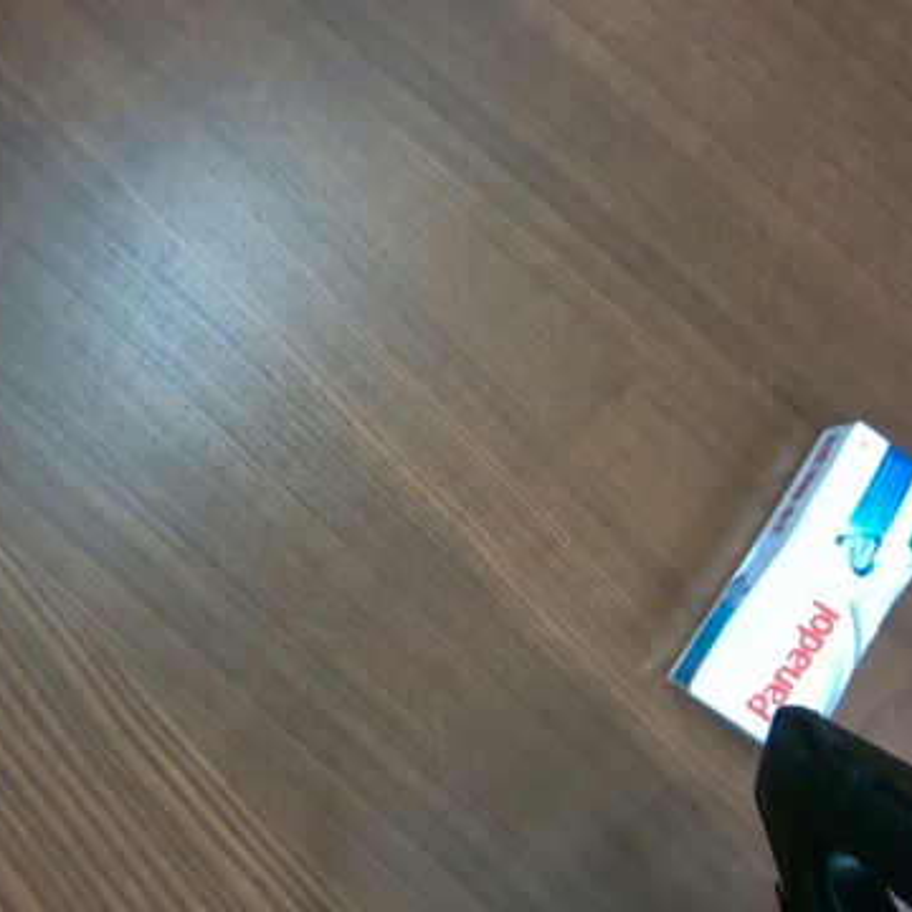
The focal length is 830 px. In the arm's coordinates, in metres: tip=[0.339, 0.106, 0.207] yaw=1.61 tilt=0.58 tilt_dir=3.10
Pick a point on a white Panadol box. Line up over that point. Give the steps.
White Panadol box: pixel (865, 515)
Spot straight below the gripper: (333, 613)
Error right in the picture ≈ 0.194 m
Error up in the picture ≈ 0.038 m
Picture right, in the arm's axes = (cos(yaw), sin(yaw)) = (cos(1.61), sin(1.61)) = (-0.039, 0.999)
Picture up, in the arm's axes = (-sin(yaw), cos(yaw)) = (-0.999, -0.039)
Move = error right × picture right + error up × picture up = 0.194 × (-0.039, 0.999) + 0.038 × (-0.999, -0.039) = (-0.046, 0.192) m
Goal = tip + move = (0.339, 0.106) + (-0.046, 0.192) = (0.293, 0.298) m
Length of the move = √((-0.046)² + 0.192²) = 0.197 m
Lined up before moving (within 0.02 m)? 0.197 ≥ 0.02, so no
